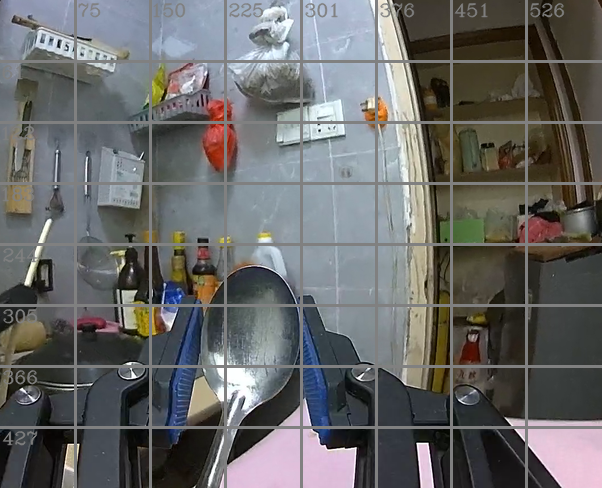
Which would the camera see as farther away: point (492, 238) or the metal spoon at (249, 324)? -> point (492, 238)
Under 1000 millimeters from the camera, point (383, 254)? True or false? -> True.
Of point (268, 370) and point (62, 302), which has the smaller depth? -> point (268, 370)
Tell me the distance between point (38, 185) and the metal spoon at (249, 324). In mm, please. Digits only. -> 836
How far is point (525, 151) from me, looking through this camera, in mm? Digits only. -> 1638
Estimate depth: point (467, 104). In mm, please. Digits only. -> 1708
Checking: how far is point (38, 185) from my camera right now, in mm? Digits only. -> 666
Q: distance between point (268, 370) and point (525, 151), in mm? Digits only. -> 2078
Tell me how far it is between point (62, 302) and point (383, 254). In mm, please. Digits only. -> 777
